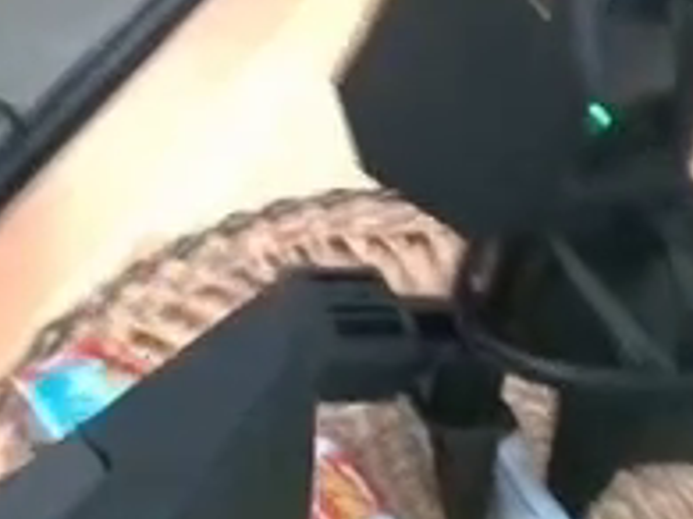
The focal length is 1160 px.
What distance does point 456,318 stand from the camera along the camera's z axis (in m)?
0.35

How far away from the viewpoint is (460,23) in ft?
0.86

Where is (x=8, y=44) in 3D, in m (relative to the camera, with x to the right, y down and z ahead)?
(-0.566, -0.365, 1.930)

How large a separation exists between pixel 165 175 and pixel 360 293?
223 mm

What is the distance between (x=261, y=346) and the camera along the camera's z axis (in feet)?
0.30

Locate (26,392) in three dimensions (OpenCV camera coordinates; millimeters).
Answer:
(-120, 49, 442)

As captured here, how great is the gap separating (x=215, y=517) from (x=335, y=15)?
0.57 metres

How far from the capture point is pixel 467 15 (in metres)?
0.26

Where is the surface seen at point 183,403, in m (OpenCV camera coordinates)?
(-0.011, 0.010, 0.081)

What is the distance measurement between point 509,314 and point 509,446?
0.205 feet

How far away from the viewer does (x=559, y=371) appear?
324 millimetres

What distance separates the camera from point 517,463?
392 millimetres

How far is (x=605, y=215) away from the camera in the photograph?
32.7 cm

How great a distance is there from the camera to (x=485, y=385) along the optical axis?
35.2 cm

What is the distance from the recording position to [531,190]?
0.861 ft
